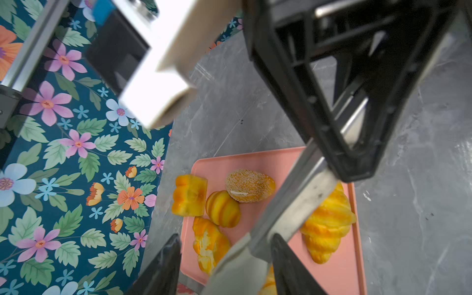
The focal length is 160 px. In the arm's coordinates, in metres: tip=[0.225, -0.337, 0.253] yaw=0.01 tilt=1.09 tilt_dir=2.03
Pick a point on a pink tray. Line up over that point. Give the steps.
Pink tray: at (343, 268)
Where the gripper would land: (313, 238)
Offset right in the image ≈ 0.022 m
Offset up in the image ≈ -0.036 m
Image right, in the arm's axes = (cos(yaw), sin(yaw)) = (cos(0.01), sin(0.01)) = (1.000, 0.010)
Image up, in the arm's axes = (-sin(yaw), cos(yaw)) = (-0.010, 1.000)
Move = offset right · image right + offset up · image up = 0.022 · (1.000, 0.010) + (-0.036) · (-0.010, 1.000) = (0.022, -0.036) m
Target = tip + move = (0.225, -0.337) + (0.022, -0.036) = (0.247, -0.373) m
Length of the move = √(0.022² + (-0.036)²) = 0.042 m
Lined up before the move (within 0.02 m)? 0.042 ≥ 0.02, so no
